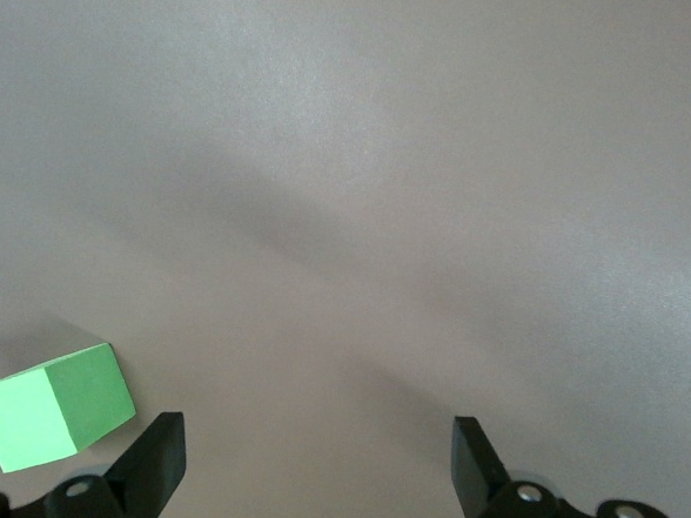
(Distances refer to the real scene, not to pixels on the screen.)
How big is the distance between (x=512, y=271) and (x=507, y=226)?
0.096 feet

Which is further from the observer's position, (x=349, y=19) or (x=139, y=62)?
(x=139, y=62)

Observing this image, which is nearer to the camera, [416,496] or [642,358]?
[642,358]

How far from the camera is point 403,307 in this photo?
0.982 feet

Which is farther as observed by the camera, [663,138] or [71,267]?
[71,267]

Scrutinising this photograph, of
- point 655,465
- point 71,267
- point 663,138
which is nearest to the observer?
point 663,138

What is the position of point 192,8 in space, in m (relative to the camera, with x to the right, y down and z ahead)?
(-0.098, -0.161, 0.293)

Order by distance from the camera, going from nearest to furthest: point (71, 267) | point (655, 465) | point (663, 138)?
1. point (663, 138)
2. point (655, 465)
3. point (71, 267)

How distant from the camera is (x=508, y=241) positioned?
0.928 ft

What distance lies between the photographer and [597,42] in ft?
0.852

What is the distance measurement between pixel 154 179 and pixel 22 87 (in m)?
0.115

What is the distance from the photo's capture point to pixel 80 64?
310 mm

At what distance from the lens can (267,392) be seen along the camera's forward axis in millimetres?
324

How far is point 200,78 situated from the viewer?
29.9 centimetres

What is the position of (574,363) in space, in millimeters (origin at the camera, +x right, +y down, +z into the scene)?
(146, 67, 287)

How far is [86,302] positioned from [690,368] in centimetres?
41.1

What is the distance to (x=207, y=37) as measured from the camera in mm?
294

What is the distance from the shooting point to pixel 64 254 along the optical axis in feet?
1.093

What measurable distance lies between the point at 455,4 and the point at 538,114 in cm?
8.2

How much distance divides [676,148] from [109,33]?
14.22 inches

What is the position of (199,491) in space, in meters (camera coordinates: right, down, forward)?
(-0.112, 0.179, 0.345)

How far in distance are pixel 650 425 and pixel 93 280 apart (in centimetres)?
39.3

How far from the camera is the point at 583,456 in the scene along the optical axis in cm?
29.4
